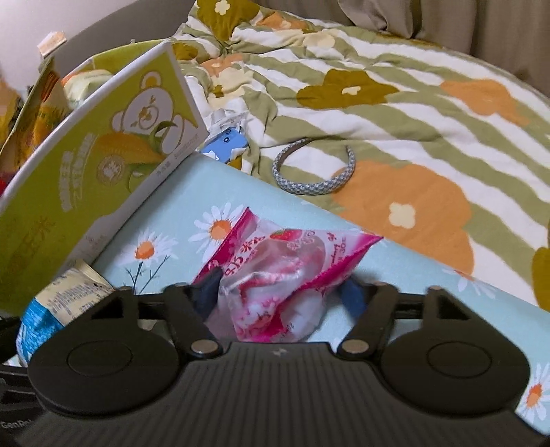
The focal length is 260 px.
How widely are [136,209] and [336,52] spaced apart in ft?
2.60

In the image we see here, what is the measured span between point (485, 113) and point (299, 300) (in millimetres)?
672

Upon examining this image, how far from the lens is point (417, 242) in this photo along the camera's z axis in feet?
1.11

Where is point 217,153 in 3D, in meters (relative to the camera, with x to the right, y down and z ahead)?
(-0.129, -0.125, 0.518)

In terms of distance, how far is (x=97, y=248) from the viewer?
197mm

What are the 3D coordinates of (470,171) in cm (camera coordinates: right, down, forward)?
(37.5, -8.2, 39.4)

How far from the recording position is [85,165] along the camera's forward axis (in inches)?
6.19

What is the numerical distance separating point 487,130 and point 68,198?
2.399ft

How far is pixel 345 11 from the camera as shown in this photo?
0.77m

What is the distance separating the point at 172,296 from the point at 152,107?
0.578 feet

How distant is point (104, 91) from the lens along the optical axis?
0.469 feet

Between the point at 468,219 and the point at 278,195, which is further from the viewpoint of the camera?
the point at 468,219

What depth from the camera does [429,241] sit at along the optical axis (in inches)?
13.23

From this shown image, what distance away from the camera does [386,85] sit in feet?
1.85

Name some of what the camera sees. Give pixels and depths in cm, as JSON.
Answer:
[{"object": "braided headband", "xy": [316, 179], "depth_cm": 44.5}, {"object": "pink strawberry packet", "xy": [285, 254], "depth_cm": 11.8}, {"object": "green box", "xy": [103, 165], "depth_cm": 17.3}]

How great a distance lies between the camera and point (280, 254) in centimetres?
11.8

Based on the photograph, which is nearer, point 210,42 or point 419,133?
point 419,133

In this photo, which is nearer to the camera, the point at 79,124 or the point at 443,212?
the point at 79,124
